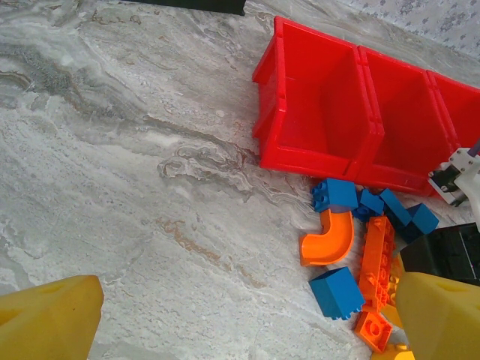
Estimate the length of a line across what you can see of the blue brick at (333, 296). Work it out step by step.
Physical span ≈ 4.3 cm
Edge pixels: (319, 304), (357, 285)
Span in the image = √((357 - 319)² + (304 - 285)²) = 42 px
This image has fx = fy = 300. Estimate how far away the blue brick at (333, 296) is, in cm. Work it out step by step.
Depth = focal length × physical span / span in the image = 300 × 4.3 / 42 = 30.7 cm
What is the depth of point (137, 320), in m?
0.24
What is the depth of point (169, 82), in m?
0.35
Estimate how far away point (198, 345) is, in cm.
25.2
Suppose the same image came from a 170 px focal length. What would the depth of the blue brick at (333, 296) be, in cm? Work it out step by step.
Depth = focal length × physical span / span in the image = 170 × 4.3 / 42 = 17.4 cm
